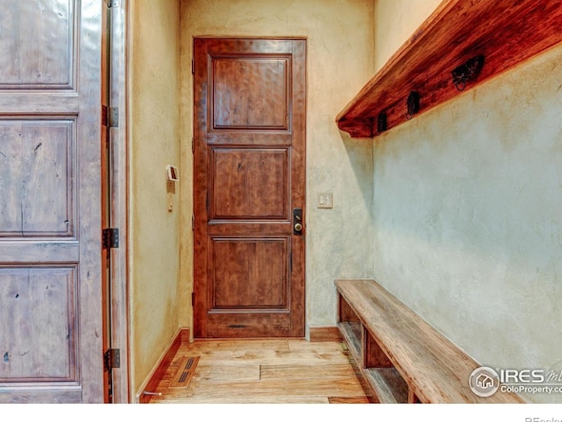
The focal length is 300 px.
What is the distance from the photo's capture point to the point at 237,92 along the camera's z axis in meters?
2.54

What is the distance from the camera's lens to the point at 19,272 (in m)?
1.54

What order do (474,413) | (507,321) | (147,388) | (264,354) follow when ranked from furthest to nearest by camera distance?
(264,354) → (147,388) → (507,321) → (474,413)

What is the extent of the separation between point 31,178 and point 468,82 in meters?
2.09

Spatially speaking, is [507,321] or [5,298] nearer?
[507,321]

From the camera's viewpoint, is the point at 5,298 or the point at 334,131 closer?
the point at 5,298

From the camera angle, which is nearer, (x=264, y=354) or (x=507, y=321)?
(x=507, y=321)

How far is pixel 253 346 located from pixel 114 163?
171 cm

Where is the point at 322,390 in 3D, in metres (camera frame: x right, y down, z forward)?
(0.26, 1.11, 1.88)

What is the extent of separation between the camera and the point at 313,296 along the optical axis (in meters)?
2.57

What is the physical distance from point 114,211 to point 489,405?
1763mm

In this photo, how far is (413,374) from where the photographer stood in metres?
1.13

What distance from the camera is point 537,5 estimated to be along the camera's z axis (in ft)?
2.86

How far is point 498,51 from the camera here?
3.60 feet

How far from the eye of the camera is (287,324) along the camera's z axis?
2.58m

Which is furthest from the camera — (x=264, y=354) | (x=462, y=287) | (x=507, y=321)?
(x=264, y=354)

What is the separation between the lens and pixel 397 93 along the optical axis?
1.76 meters

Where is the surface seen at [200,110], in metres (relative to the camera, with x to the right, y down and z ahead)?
(-0.67, -0.84, 2.54)

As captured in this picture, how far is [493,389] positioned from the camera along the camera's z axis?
1.05m

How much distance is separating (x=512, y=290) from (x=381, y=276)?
132cm

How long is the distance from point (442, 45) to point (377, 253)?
5.43 ft

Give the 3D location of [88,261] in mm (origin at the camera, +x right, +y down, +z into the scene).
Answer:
(-979, 257, 1551)

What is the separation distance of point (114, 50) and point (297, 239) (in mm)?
1773
